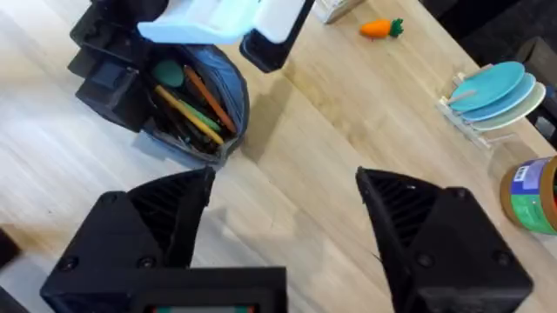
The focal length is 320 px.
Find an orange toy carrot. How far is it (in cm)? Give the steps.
Position in the image: (381, 29)
Opposite edges: (360, 29), (402, 28)
Size in the image = √((402 - 360)² + (29 - 28)²) = 42 px
True size ≈ 7.7 cm
Depth = focal length · true size / size in the image = 320 · 7.7 / 42 = 58.7 cm
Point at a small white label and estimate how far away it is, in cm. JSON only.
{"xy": [520, 172], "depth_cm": 54.8}
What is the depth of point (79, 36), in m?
0.256
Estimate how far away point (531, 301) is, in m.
0.558
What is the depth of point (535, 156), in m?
0.627
